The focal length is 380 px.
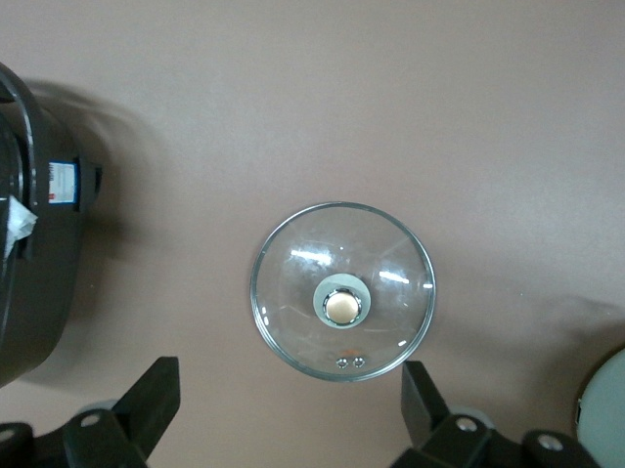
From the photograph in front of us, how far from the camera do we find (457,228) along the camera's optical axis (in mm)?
481

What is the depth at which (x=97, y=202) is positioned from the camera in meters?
0.510

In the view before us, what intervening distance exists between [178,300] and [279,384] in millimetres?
180

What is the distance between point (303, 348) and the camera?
50.9 cm

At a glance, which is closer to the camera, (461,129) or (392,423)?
(461,129)

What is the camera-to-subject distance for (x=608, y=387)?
44.5cm

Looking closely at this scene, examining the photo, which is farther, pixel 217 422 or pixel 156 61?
pixel 217 422

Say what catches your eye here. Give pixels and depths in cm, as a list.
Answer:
- lid (341, 289): 44.7 cm

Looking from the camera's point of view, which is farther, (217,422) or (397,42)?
(217,422)

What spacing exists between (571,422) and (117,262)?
25.44 inches

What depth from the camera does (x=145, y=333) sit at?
525 mm

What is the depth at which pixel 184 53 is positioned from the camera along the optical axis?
0.482m

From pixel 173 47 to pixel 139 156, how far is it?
0.146 m

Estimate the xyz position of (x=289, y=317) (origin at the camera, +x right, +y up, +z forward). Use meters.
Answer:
(-0.031, -0.111, 0.505)

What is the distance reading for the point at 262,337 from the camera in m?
0.514

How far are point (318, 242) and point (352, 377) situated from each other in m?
0.188

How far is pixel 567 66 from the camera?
0.454 metres

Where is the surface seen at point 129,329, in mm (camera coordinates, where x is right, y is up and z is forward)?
(-255, -134, 526)
